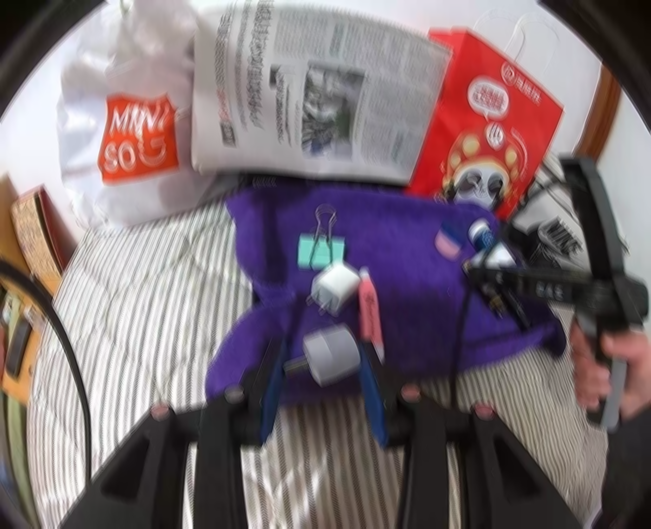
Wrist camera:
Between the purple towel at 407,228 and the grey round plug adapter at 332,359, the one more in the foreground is the grey round plug adapter.
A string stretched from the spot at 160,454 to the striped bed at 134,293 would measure 19.4 centimetres.
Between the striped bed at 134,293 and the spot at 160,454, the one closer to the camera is the spot at 160,454.
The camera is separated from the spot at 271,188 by 24.7 centimetres.
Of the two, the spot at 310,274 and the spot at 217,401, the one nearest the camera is the spot at 217,401.
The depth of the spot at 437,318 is 21.6 centimetres.
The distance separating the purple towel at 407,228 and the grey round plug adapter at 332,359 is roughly 23.6 centimetres.
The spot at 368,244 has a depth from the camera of 26.2 centimetres.
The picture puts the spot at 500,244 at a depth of 26.3 centimetres.
